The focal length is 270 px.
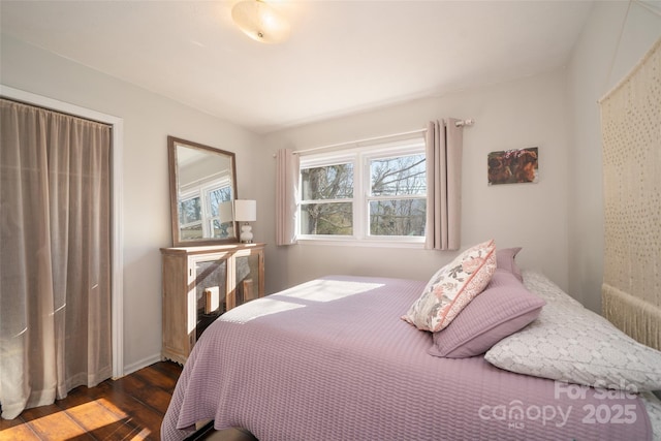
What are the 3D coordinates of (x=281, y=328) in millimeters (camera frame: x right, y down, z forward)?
(-233, 516, 1288)

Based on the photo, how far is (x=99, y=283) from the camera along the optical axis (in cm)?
217

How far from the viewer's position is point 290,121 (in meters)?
3.38

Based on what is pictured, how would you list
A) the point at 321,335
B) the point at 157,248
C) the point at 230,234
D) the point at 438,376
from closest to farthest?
the point at 438,376, the point at 321,335, the point at 157,248, the point at 230,234

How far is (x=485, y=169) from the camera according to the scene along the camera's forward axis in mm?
2471

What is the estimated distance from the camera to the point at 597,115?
5.11ft

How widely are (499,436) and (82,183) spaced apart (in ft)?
9.52

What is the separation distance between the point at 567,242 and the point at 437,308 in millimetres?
1771

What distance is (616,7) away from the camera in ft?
4.31

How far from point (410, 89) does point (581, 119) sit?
1.32m

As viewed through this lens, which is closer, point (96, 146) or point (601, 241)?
point (601, 241)

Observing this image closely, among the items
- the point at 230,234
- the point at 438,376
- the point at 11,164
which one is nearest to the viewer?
the point at 438,376

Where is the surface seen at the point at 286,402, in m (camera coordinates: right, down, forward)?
(-0.18, 0.74, 1.10)

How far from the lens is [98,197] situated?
2.18 meters

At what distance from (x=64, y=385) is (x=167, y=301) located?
0.82m

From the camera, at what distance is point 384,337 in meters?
1.19

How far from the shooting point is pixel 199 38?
1.84 metres

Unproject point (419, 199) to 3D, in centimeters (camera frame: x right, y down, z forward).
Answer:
(95, -22, 287)

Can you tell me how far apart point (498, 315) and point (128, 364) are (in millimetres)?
2845

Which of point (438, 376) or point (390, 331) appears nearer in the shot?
point (438, 376)

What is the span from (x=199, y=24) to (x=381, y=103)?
1.79 metres

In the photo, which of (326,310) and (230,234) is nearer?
(326,310)

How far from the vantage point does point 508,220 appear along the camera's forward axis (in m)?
2.39
